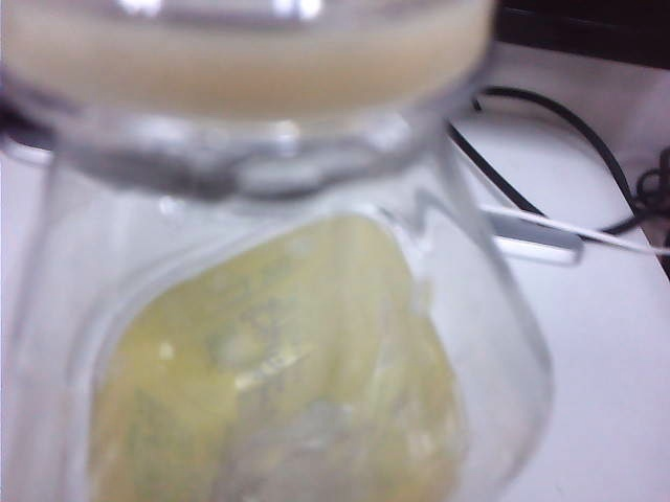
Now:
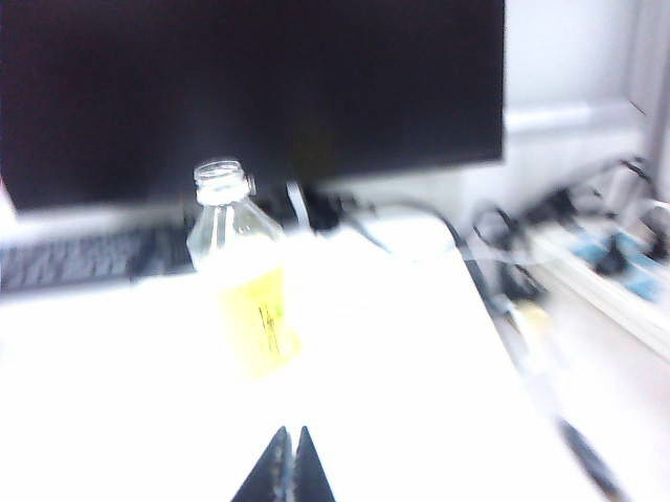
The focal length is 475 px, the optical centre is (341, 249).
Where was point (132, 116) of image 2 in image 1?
out of view
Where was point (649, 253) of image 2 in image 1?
out of view
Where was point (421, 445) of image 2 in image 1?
out of view
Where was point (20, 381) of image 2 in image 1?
out of view
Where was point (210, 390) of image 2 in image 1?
out of view
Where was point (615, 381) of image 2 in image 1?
out of view
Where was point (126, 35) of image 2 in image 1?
out of view
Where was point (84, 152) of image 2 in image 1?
out of view
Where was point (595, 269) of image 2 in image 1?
out of view
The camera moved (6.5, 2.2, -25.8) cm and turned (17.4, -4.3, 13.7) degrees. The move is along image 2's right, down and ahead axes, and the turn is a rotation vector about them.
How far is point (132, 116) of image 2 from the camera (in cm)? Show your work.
Same point in image 1: out of view, so can't triangulate
Depth by eye: about 48.4 cm
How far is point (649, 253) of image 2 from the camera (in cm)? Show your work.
Same point in image 1: out of view, so can't triangulate
Depth by eye: about 48.2 cm
